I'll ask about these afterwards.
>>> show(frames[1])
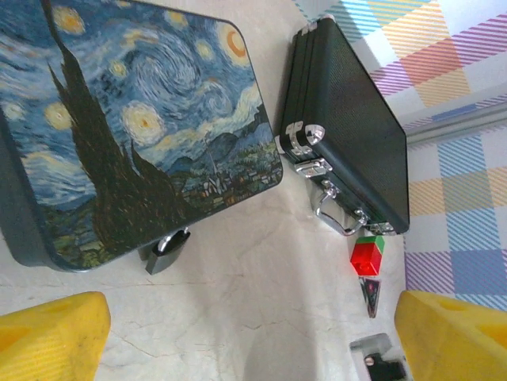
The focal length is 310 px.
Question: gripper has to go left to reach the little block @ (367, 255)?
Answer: no

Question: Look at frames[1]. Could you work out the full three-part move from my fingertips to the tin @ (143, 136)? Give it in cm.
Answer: It needs 5.5 centimeters to the left, 2.8 centimeters up and 8.9 centimeters forward.

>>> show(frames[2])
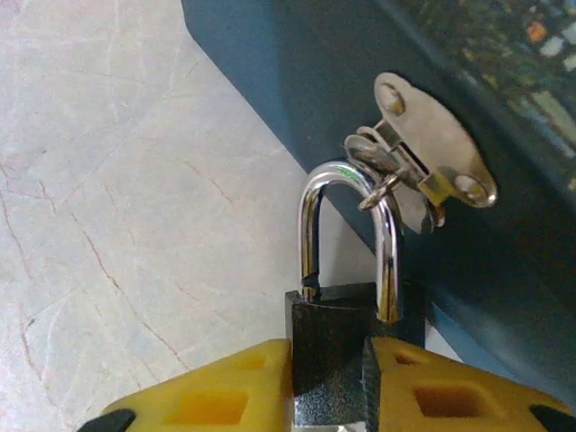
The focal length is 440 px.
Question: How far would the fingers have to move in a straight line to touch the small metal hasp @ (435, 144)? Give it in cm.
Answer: Distance is 5.7 centimeters.

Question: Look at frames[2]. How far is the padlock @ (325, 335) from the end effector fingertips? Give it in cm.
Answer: It measures 0.8 centimeters.

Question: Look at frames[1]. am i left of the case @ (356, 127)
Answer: yes

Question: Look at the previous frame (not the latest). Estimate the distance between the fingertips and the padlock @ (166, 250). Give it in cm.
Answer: About 13.1 centimeters straight-line.

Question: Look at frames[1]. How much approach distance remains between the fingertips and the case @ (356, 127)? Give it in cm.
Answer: Roughly 33.3 centimeters ahead of the tips.

